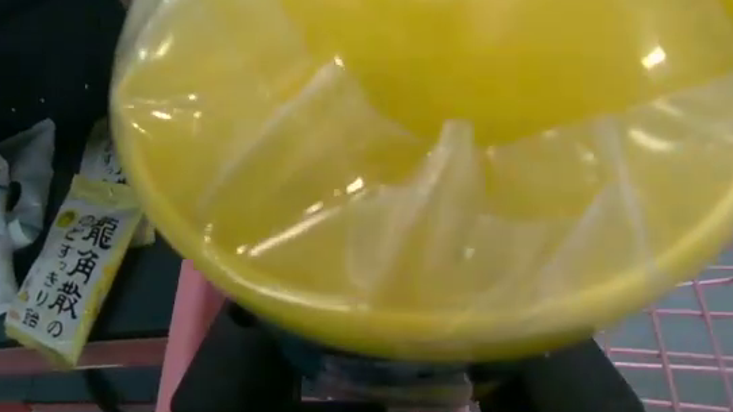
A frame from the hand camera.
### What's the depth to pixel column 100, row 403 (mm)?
867 mm

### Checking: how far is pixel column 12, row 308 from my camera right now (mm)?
461 mm

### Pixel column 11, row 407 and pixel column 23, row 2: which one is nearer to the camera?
pixel column 23, row 2

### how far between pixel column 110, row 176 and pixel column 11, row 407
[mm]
848 mm

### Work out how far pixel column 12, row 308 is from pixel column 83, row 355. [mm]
99 mm

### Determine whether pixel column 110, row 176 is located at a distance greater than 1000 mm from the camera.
no

